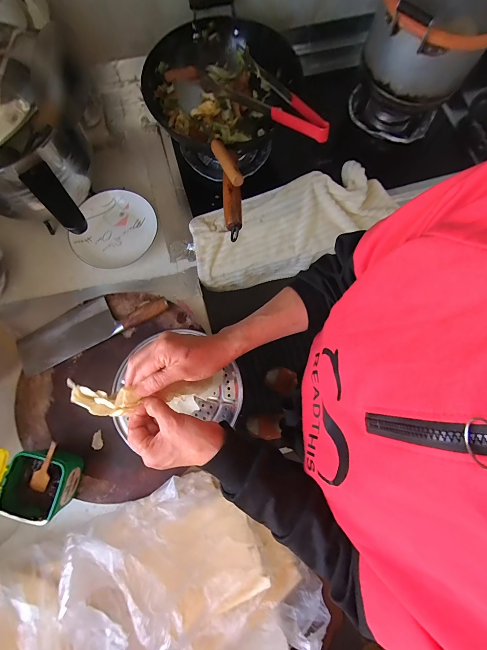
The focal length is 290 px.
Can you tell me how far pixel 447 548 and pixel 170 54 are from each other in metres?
0.923

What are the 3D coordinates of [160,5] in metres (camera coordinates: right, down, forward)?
(-0.190, -0.730, 0.669)

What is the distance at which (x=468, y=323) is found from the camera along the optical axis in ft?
0.617

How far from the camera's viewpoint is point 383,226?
31.7 centimetres

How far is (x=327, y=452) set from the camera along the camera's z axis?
0.978 ft

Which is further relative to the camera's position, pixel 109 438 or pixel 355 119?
pixel 355 119

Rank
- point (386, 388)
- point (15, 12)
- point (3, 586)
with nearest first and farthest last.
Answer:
1. point (386, 388)
2. point (3, 586)
3. point (15, 12)

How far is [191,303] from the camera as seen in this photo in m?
0.665

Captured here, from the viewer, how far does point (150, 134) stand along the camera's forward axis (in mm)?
782

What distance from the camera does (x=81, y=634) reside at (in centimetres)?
42.0

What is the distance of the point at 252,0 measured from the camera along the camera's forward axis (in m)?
0.762

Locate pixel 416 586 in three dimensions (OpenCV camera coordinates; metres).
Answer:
(0.127, 0.191, 0.214)

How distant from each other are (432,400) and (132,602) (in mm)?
406

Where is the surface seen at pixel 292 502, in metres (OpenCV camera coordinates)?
(0.053, 0.192, 0.317)

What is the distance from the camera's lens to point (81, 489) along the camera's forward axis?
0.536 meters

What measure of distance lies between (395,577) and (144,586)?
29.2 centimetres

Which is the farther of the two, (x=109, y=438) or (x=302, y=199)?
(x=302, y=199)

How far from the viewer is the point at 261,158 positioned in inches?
29.30

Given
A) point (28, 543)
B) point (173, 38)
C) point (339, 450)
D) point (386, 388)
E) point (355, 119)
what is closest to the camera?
point (386, 388)

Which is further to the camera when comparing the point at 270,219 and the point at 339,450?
the point at 270,219

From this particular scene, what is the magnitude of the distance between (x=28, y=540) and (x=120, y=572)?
0.282 meters

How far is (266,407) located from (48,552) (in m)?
0.980

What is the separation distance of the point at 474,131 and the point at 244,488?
1.047 meters
